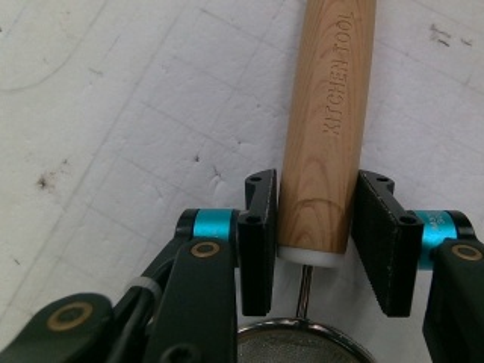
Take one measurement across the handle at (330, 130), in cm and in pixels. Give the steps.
Physical span ≈ 1.9 cm
Endpoints: (290, 125), (362, 135)
Span in the image = √((362 - 290)² + (135 - 125)²) = 73 px
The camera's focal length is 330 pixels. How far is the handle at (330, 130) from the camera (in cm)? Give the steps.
Distance from the camera = focal length · physical span / span in the image = 330 · 1.9 / 73 = 8.6 cm
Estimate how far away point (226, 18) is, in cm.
11.7
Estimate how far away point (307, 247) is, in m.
0.08
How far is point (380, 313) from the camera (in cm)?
10.9
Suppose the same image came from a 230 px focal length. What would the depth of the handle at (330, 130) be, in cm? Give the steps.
Distance from the camera = focal length · physical span / span in the image = 230 · 1.9 / 73 = 6.0 cm
